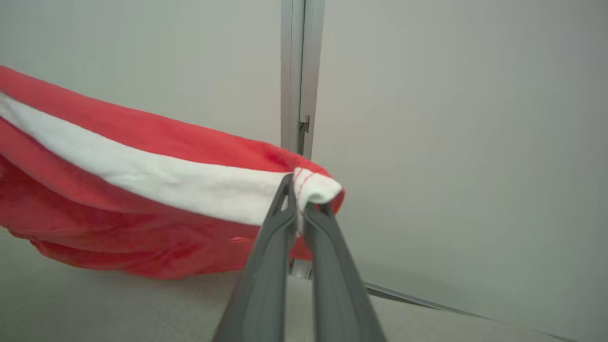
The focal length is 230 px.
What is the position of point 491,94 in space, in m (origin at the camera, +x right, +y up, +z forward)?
(0.308, 0.118, 0.369)

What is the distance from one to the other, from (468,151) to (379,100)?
18.5cm

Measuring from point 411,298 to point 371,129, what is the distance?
442 mm

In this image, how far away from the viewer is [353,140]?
44.7cm

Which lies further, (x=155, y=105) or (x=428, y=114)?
(x=155, y=105)

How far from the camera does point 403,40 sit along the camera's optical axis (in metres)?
0.367

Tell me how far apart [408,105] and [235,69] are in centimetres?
32.3

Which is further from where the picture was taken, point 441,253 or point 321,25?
point 441,253

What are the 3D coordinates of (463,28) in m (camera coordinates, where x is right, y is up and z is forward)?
(0.245, 0.211, 0.344)

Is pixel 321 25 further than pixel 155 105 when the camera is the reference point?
No

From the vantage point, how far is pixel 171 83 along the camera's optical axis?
1.571 ft

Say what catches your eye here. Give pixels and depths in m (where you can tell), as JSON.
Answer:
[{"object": "white band", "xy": [156, 183]}, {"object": "grey table", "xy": [95, 304]}, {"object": "metal post", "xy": [297, 71], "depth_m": 0.422}]

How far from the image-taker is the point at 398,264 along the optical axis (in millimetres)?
537

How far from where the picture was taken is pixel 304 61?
41.1 cm

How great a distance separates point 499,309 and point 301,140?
0.618 meters

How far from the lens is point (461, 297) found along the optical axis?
53.6 cm

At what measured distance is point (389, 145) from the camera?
43.6 centimetres

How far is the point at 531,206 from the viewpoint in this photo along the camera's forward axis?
423 millimetres
